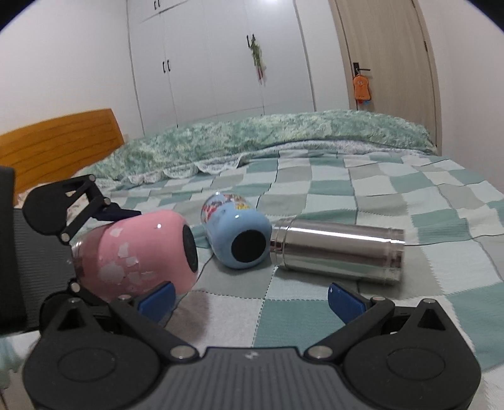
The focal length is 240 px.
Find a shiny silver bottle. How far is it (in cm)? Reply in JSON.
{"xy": [370, 254], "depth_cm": 22.2}
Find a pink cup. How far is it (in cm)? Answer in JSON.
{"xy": [126, 256], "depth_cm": 16.8}
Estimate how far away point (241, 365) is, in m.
0.052
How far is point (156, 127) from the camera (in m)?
2.167
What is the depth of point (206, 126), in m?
1.093
